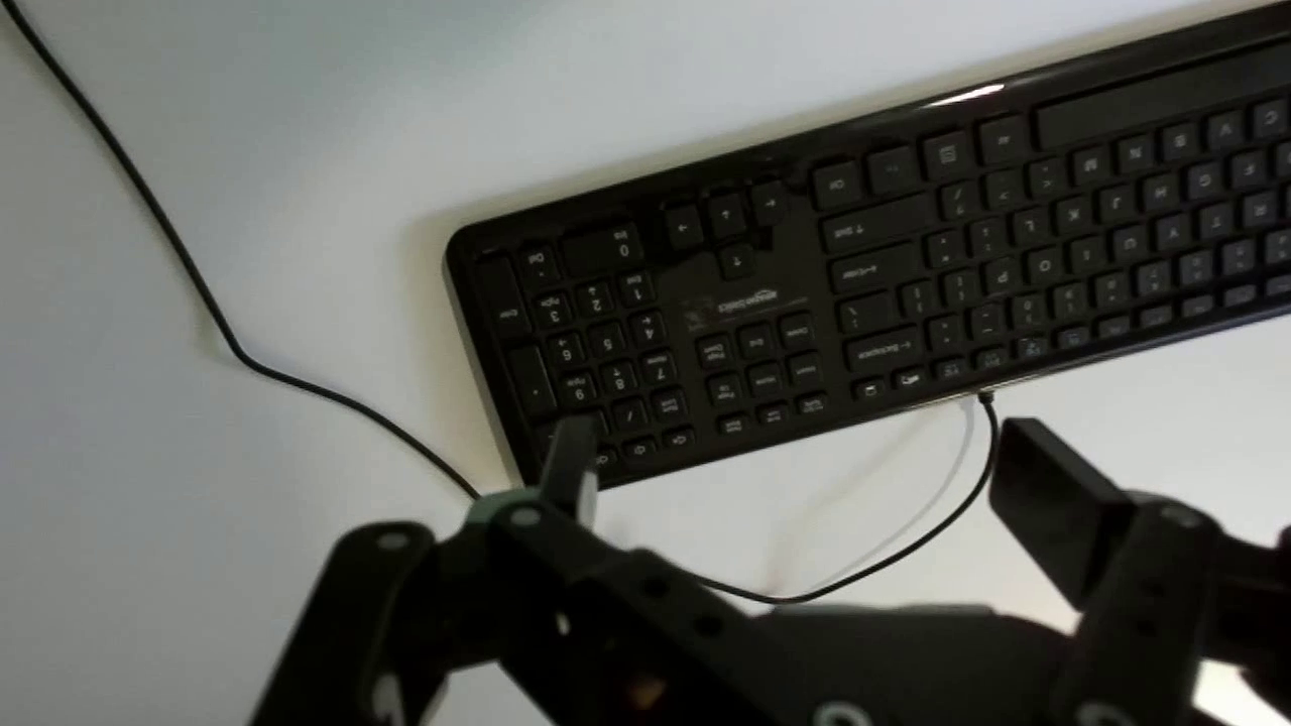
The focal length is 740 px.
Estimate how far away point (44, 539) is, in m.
0.374
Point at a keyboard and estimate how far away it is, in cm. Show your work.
Location: (1024, 228)
Edge pixels: (863, 116), (940, 400)
Apparent span = √((940 − 863)² + (400 − 116)²) = 294 px
Real span ≈ 13.5 cm
Distance from the camera = focal length × real span / apparent span = 740 × 13.5 / 294 = 34.0 cm
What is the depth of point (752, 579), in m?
0.405
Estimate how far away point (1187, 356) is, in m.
0.367
